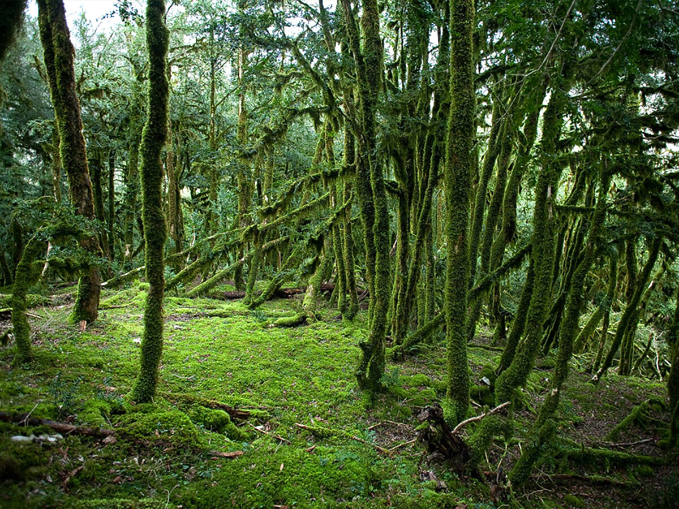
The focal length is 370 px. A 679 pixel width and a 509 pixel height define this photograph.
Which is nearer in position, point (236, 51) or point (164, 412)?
point (164, 412)

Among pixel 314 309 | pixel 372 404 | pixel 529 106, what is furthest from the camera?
pixel 314 309

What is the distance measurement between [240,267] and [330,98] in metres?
7.62

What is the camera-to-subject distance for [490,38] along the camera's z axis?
821 cm

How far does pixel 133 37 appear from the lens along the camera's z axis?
17.1 m

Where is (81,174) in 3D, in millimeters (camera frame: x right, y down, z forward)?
(-4905, -1524, 6984)

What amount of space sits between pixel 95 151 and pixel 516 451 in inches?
641

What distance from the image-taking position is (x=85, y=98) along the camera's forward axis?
1352 centimetres

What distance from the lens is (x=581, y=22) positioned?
4039 millimetres

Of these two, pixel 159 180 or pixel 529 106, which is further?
pixel 159 180

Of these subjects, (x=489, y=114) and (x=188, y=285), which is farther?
(x=188, y=285)

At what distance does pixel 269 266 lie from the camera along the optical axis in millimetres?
12484

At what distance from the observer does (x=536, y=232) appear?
19.3 feet

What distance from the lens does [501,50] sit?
5.77 meters

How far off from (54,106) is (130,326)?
14.7ft

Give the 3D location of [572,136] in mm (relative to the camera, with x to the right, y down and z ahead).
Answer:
(2857, -1451, 4492)

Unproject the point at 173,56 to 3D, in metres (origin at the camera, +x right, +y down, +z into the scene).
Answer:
(-6.61, -7.90, 14.66)

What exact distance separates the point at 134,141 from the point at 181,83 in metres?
4.27

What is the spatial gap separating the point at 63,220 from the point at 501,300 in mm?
10807

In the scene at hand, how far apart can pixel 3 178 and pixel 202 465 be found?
15.6m

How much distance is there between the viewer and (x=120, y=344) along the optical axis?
21.7 ft

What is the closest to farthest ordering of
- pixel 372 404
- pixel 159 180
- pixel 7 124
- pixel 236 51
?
1. pixel 159 180
2. pixel 372 404
3. pixel 236 51
4. pixel 7 124

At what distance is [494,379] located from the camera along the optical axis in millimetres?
6551
